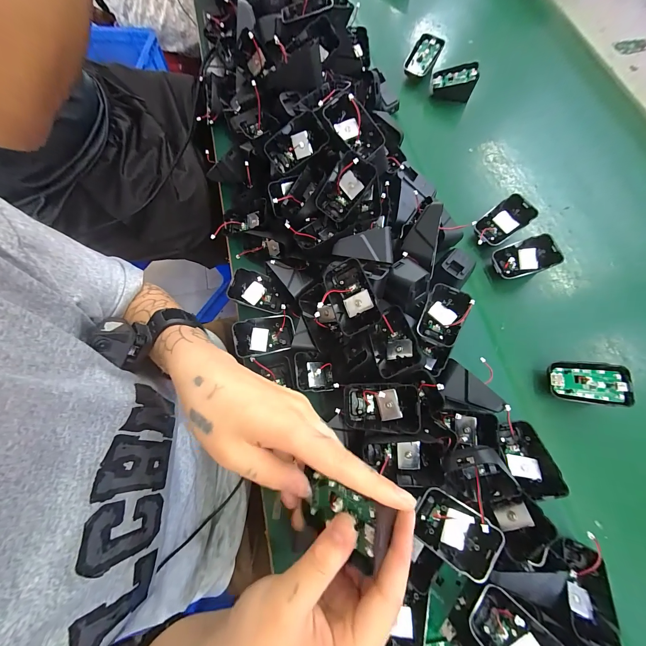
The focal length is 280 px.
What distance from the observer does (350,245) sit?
0.31m

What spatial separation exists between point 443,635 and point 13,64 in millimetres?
658

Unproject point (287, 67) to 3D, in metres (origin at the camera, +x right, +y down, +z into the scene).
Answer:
(-0.043, -0.314, 0.350)

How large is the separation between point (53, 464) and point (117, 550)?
8.2 cm

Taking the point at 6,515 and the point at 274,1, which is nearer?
the point at 6,515

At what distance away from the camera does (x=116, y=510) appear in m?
0.21

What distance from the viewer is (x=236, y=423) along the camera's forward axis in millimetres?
181

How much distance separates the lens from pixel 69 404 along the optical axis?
185 millimetres

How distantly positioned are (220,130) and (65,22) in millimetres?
219

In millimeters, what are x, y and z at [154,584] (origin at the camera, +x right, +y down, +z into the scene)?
(-178, 275, 299)

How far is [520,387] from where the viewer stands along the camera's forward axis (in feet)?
1.10

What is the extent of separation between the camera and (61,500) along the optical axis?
0.597 ft

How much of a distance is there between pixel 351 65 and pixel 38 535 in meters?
0.60

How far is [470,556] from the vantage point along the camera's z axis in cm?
23.2

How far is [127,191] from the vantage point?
1.619 feet

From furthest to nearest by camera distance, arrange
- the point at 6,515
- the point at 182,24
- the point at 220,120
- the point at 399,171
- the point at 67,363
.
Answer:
the point at 182,24 → the point at 220,120 → the point at 399,171 → the point at 67,363 → the point at 6,515

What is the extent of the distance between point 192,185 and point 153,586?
61.2 cm

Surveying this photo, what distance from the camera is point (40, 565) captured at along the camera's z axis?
16.4 cm

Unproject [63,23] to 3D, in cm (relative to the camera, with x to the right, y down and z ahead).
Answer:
(-25.7, -29.6, 28.1)

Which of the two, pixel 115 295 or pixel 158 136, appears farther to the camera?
pixel 158 136

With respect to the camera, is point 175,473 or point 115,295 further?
point 175,473

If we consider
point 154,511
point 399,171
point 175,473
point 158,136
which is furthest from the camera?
point 158,136

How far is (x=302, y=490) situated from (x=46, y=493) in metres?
0.16
